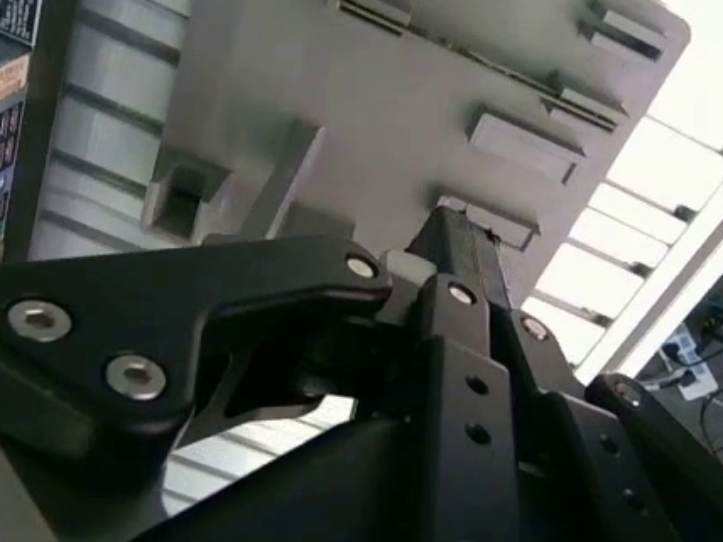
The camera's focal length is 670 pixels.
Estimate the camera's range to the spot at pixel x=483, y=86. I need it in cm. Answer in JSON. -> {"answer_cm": 32.0}
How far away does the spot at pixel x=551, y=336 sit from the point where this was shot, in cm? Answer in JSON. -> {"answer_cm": 13.0}
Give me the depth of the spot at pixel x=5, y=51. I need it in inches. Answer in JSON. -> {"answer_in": 12.2}
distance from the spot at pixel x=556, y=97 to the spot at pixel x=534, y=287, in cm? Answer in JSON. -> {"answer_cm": 12.3}
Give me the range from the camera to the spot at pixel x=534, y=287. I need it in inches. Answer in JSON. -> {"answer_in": 15.2}
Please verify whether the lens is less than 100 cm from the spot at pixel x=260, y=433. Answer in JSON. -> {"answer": true}
